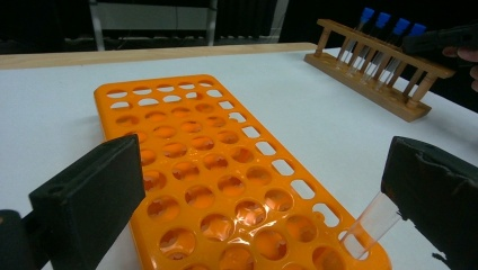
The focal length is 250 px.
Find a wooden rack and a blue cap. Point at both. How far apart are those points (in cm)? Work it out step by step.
Wooden rack: at (404, 105), depth ≈ 39.8 cm
Blue cap: at (403, 25), depth ≈ 37.7 cm
Difference in the image plane ≈ 12.3 cm
Depth difference = 39.8 - 37.7 = 2.1 cm
Distance = √(difference in the image plane² + depth difference²) = √(12.3² + 2.1²) = 12.5 cm
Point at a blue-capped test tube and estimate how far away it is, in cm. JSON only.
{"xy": [364, 17], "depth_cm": 41.2}
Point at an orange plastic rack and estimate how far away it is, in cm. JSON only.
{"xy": [238, 210], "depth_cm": 15.0}
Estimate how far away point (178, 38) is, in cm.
218.8
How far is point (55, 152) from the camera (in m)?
0.219
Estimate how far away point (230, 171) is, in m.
0.171
